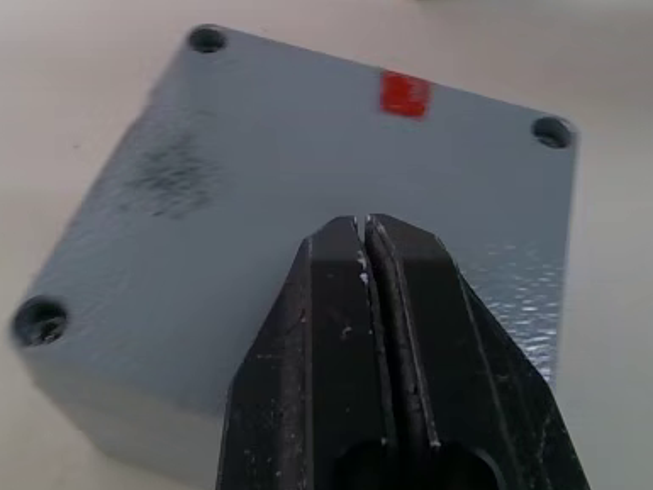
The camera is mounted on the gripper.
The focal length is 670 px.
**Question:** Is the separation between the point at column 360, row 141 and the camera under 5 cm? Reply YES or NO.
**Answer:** NO

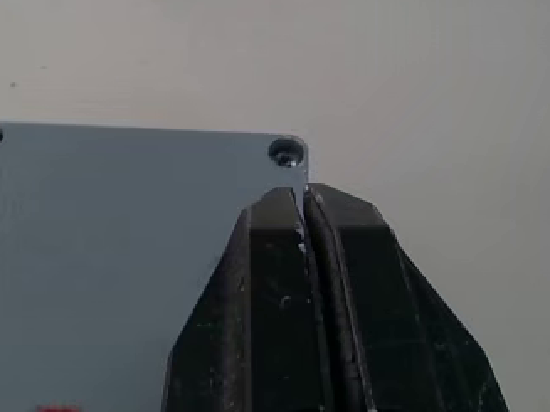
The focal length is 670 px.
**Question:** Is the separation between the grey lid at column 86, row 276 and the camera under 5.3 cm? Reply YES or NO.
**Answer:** NO

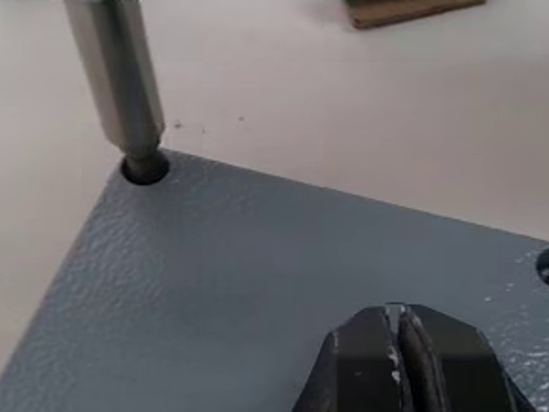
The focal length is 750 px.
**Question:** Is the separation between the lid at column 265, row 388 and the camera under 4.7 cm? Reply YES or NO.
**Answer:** NO

